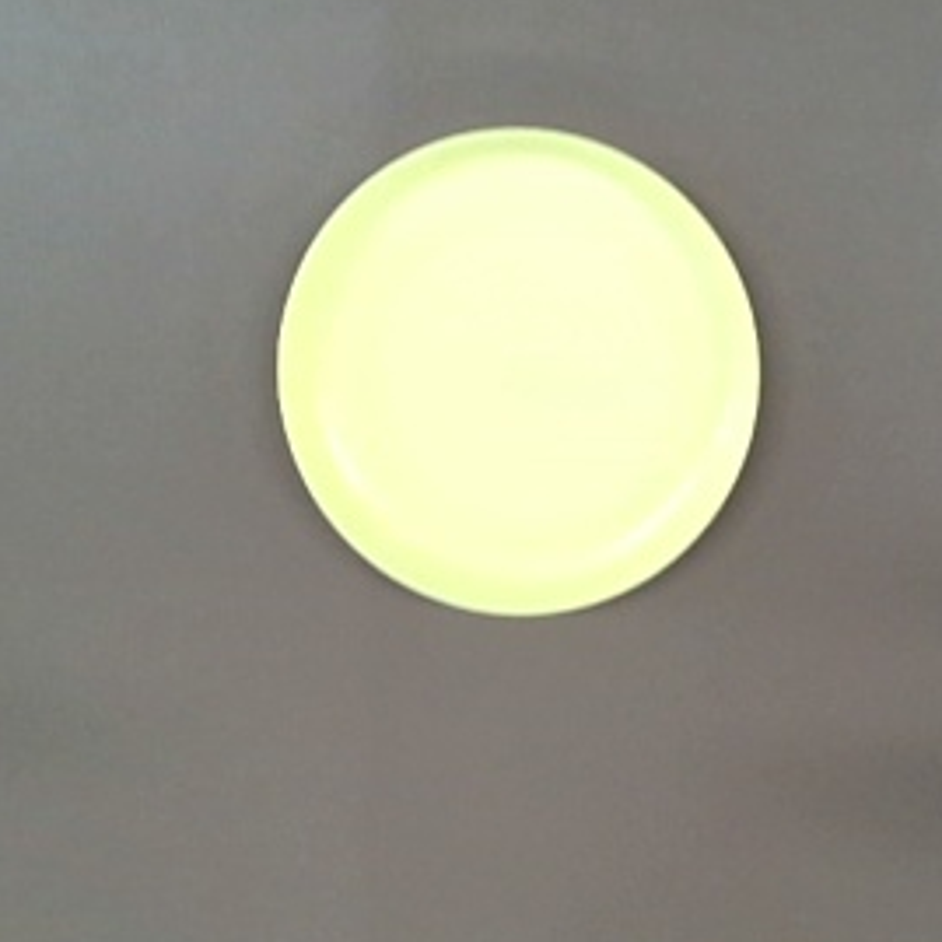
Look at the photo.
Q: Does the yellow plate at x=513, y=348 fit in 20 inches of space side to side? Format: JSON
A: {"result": true}
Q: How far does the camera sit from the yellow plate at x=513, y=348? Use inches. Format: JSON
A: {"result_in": 21}
